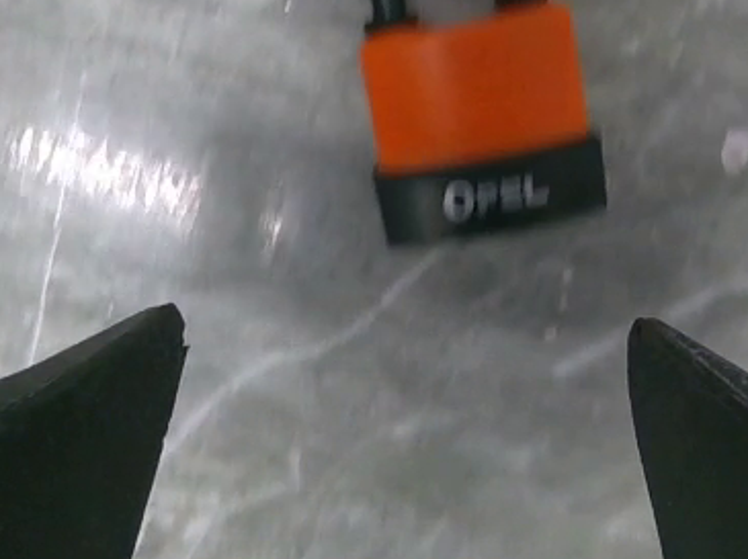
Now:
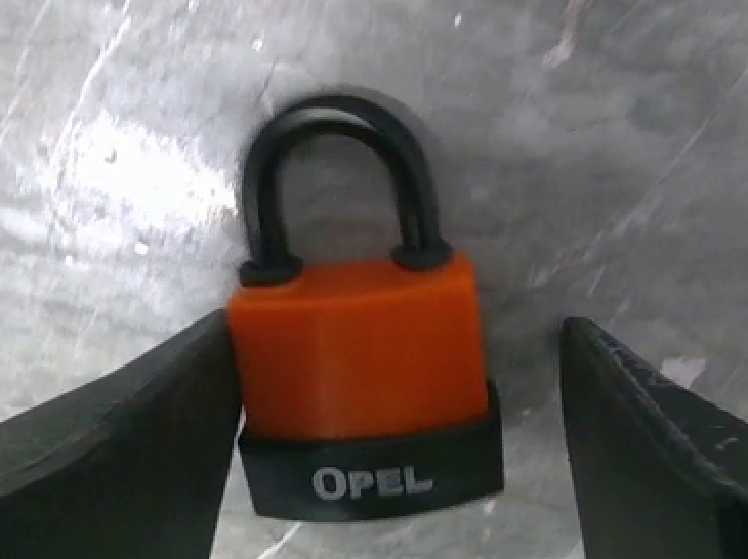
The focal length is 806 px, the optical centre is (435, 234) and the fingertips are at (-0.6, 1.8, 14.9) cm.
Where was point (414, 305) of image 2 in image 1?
[524, 33]
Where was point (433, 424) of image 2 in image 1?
[545, 146]
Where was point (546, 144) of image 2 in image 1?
out of view
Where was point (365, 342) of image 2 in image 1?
[484, 69]
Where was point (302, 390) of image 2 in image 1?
[429, 118]
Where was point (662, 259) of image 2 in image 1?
[734, 35]
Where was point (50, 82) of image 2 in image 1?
out of view
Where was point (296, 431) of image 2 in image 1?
[426, 156]
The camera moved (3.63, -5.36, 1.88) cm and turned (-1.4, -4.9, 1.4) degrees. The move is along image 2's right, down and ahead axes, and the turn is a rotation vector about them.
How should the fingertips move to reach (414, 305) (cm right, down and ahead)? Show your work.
Match in image 1: (524, 33)
Lens distortion: small
Corrected for the turn = (524, 33) rotated by (1.4, 4.9, -1.4) degrees = (590, 6)
Disparity in y = 6 − 305 = -299 px
Pixels from centre = 6 − 234 = -228 px
Depth = (focal length × move down − pixels from centre × move ahead) ÷ disparity = (806 × (-5.36) − (-228) × 1.88) ÷ (-299) = (-4320.16 − (-428.64)) ÷ (-299) = -3891.52 ÷ (-299) = 13.0 cm
Right of the camera = (x − centre x) × depth ÷ focal length = (414 − 435) × 13.0 ÷ 806 = -0.3 cm
Down from the camera = (y − centre y) × depth ÷ focal length = (305 − 234) × 13.0 ÷ 806 = 1.1 cm
From the fingertips = (right, down, depth) − fingertips = (-0.3, 1.1, 13.0) − (-0.6, 1.8, 14.9) = (0.3, -0.7, -1.9) cm
Between the fingers? no
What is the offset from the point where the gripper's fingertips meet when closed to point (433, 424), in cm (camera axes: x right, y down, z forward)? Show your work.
Match in image 1: (545, 146)
Lens distortion: small
Corrected for the turn = (545, 146) rotated by (1.4, 4.9, -1.4) degrees = (614, 121)
Disparity in y = 121 − 424 = -303 px
Pixels from centre = 121 − 234 = -113 px
Depth = (focal length × move down − pixels from centre × move ahead) ÷ disparity = (806 × (-5.36) − (-113) × 1.88) ÷ (-303) = (-4320.16 − (-212.44)) ÷ (-303) = -4107.72 ÷ (-303) = 13.6 cm
Right of the camera = (x − centre x) × depth ÷ focal length = (433 − 435) × 13.6 ÷ 806 = 0.0 cm
Down from the camera = (y − centre y) × depth ÷ focal length = (424 − 234) × 13.6 ÷ 806 = 3.2 cm
From the fingertips = (right, down, depth) − fingertips = (0.0, 3.2, 13.6) − (-0.6, 1.8, 14.9) = (0.6, 1.4, -1.3) cm
Between the fingers? yes
